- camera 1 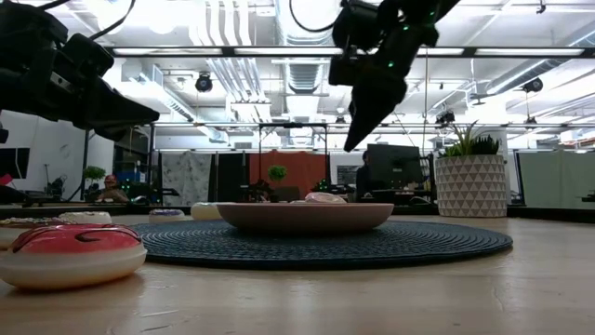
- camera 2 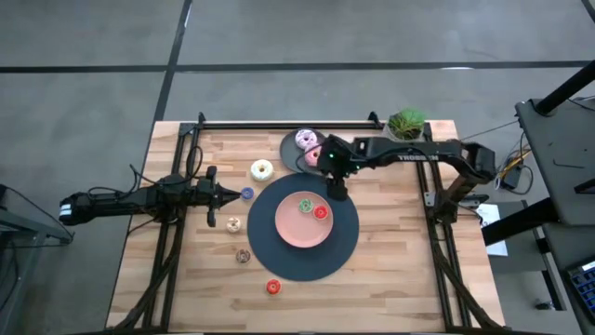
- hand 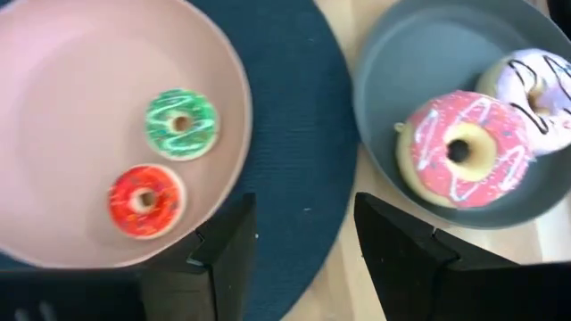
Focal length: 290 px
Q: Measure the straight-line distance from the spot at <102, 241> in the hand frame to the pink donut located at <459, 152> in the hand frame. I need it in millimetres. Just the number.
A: 257
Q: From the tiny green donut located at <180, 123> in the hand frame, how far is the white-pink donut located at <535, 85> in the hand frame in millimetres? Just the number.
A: 267
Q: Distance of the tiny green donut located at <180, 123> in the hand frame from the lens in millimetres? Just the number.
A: 201
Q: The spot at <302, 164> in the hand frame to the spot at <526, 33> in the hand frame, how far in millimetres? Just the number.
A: 222
